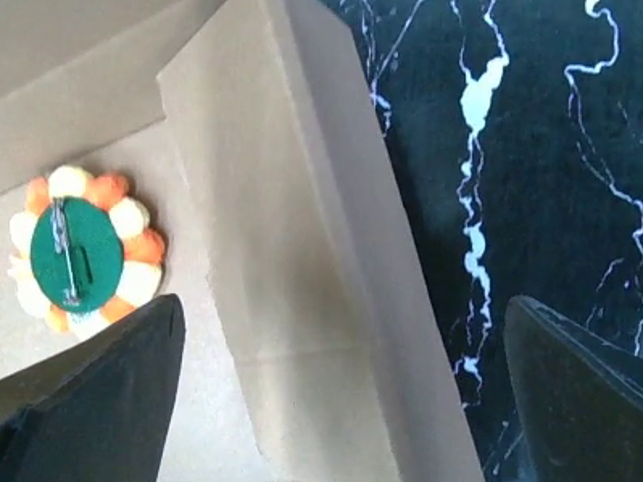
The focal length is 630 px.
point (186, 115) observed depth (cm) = 18.4
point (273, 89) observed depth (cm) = 15.8
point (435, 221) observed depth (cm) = 23.1
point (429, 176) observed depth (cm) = 23.1
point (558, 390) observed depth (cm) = 10.9
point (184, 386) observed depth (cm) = 25.7
